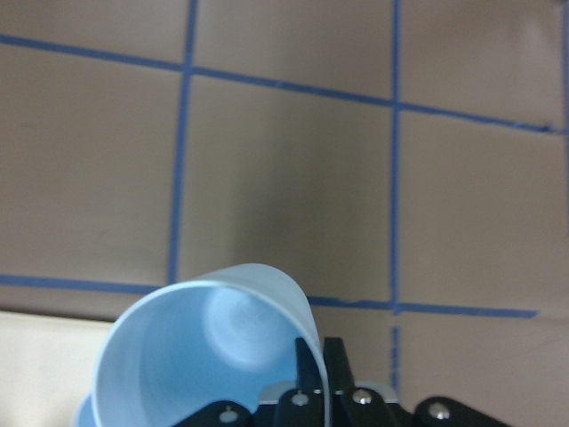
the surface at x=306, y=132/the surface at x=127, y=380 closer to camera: The surface at x=127, y=380
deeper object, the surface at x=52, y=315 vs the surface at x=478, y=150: The surface at x=478, y=150
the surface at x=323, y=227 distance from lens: 45.4 centimetres
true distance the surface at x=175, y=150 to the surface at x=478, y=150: 35.9 centimetres
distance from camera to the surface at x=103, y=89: 42.0 centimetres
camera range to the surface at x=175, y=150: 42.9 centimetres
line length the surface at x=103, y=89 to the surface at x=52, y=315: 22.8 centimetres
